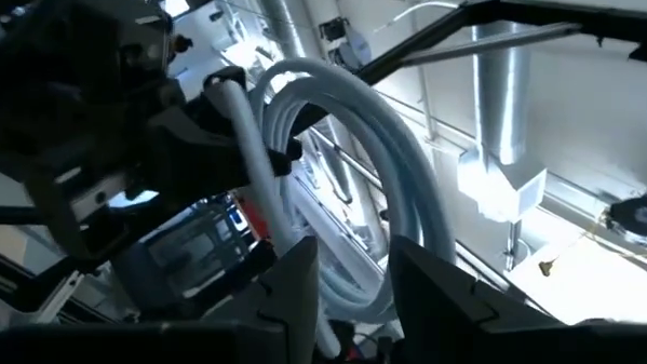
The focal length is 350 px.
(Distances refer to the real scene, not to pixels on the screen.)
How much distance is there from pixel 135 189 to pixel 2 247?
1.918ft

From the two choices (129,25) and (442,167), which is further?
(442,167)

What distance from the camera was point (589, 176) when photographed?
2377 mm

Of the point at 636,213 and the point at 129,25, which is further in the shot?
the point at 636,213

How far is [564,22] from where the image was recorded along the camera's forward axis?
2.013ft

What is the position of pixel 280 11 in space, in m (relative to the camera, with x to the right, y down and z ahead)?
(-0.532, -2.091, 4.287)

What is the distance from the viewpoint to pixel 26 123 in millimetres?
228

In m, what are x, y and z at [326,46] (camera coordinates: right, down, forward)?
(0.037, -1.617, 4.203)

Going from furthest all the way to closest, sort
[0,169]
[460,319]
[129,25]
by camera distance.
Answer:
[0,169] > [129,25] > [460,319]

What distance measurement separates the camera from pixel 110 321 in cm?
72.2

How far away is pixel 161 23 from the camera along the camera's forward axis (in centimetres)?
21.7

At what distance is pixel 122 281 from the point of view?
206.0 centimetres

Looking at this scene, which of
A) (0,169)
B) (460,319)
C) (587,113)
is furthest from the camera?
(587,113)

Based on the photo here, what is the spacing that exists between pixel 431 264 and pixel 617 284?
2906mm

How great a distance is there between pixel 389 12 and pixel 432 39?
2679 millimetres

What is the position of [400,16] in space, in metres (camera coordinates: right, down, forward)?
(0.637, -1.376, 2.919)

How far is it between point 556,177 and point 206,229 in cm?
302.9

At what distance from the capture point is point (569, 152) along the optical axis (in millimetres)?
2391

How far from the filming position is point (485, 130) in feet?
7.569

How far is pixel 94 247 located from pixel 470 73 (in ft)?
9.739

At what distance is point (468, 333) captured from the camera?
60 mm

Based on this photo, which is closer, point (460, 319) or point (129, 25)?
point (460, 319)

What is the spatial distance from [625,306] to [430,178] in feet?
9.353
